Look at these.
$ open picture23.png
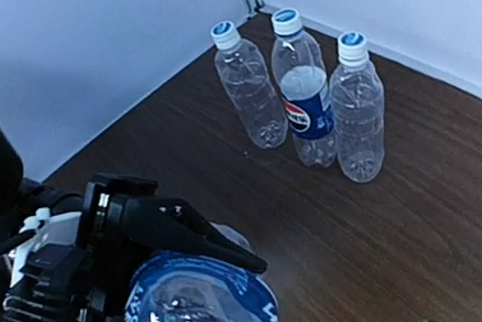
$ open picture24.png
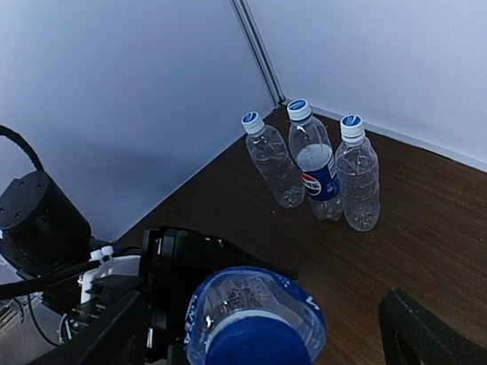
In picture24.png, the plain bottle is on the right.
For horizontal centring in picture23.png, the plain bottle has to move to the left.
